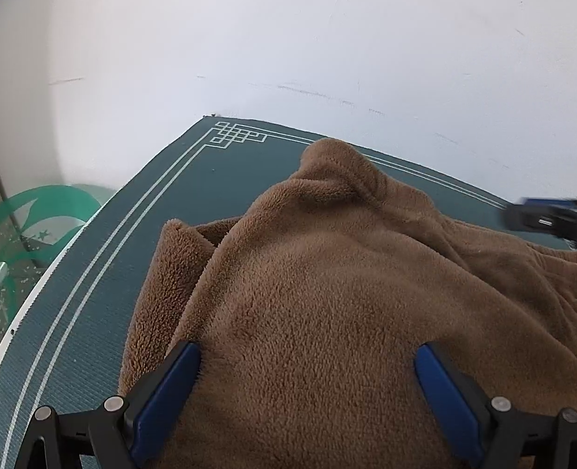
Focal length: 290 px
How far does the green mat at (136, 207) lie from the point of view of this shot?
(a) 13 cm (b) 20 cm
b
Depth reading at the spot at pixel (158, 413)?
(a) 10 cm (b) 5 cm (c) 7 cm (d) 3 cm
c
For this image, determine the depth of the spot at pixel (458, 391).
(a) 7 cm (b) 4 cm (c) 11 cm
a
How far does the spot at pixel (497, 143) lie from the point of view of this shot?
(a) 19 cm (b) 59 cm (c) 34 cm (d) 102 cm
c
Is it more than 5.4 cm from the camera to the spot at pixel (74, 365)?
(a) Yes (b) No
a
